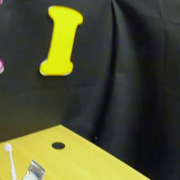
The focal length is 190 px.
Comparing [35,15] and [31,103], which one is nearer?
[35,15]

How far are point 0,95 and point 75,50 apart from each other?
14.61 inches

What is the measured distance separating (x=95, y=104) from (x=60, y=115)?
24.8 centimetres

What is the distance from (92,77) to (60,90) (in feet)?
0.720

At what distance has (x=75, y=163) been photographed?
2.121 feet

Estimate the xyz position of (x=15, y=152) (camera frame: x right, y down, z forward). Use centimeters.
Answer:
(-27.3, 27.1, 61.3)

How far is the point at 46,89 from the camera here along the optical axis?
2.238 feet

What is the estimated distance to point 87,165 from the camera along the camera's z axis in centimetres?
64.8

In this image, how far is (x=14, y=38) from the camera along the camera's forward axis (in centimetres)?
51.1

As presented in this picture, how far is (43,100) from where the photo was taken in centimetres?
68.8

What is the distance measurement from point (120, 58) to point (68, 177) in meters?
0.690

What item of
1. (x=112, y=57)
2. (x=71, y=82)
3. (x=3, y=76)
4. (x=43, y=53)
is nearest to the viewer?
(x=3, y=76)

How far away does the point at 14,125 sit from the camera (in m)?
0.624

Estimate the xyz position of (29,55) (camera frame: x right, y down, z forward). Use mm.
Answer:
(-185, -130, 576)

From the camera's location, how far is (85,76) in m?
0.851

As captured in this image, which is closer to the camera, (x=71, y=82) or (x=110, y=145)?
(x=71, y=82)

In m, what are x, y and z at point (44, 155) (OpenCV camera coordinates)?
(-0.164, 0.283, 0.644)

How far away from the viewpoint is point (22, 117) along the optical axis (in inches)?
24.91

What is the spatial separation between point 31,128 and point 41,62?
319 millimetres

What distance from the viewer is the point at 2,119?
56.2 centimetres

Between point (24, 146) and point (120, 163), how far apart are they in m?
0.417

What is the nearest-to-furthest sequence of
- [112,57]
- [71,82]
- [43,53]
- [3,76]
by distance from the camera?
[3,76] < [43,53] < [71,82] < [112,57]

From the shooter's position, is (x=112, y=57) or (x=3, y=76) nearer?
(x=3, y=76)
